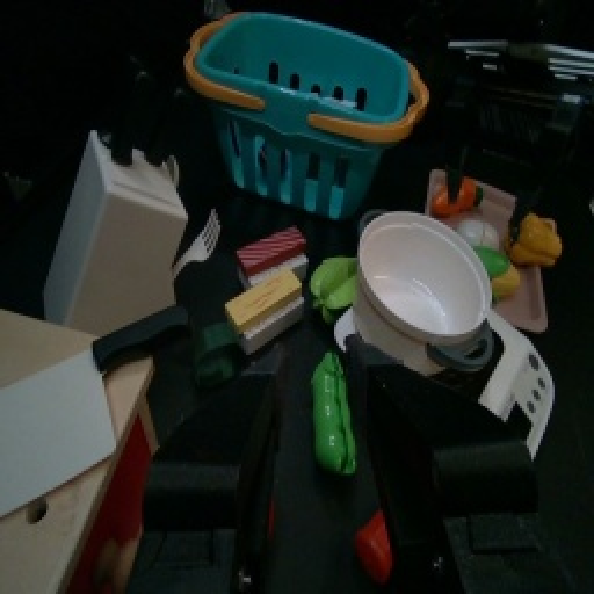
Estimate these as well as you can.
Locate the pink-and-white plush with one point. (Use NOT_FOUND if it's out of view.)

NOT_FOUND

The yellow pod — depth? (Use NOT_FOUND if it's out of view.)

NOT_FOUND

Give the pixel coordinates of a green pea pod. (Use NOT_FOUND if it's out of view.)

(330, 416)

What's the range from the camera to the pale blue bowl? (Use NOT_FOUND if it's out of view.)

NOT_FOUND

